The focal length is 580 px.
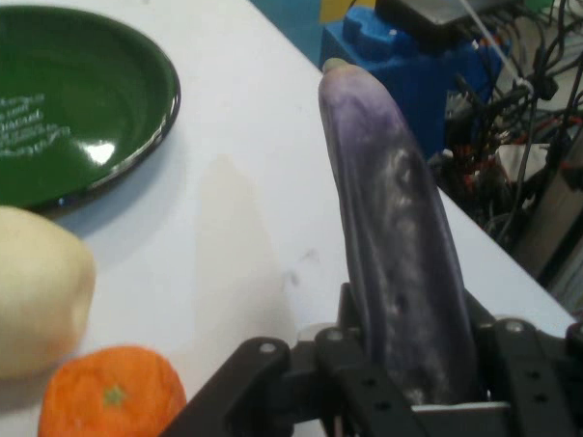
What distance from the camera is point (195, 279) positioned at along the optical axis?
0.32 meters

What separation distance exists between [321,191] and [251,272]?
82 mm

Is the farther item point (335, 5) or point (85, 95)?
point (335, 5)

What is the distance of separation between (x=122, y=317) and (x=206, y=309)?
42mm

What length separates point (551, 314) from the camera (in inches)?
12.90

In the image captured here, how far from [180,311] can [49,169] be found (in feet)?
0.44

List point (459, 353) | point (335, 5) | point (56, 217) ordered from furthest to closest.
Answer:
point (335, 5) → point (56, 217) → point (459, 353)

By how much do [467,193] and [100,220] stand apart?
0.54 meters

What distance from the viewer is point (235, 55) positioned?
1.569 feet

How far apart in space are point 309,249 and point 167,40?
0.804 ft

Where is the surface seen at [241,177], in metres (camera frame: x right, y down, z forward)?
(-0.032, -0.027, 0.381)

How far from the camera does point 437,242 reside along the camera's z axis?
0.16 m

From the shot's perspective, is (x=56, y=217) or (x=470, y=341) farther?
(x=56, y=217)

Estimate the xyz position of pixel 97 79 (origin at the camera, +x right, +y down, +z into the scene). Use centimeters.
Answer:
(-14.0, -10.1, 42.5)

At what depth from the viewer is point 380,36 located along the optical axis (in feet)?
3.05

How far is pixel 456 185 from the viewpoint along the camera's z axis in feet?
2.55

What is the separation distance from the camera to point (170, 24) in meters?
0.50

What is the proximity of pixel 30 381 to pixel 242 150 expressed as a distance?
19.5 cm

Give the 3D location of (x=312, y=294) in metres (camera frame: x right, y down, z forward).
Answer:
(0.011, 0.042, 0.322)

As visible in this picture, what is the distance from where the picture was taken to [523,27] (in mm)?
1009

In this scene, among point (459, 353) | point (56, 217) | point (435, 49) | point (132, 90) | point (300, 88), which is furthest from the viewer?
point (435, 49)

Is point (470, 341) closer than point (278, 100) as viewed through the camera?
Yes

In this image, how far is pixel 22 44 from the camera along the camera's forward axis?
436 mm
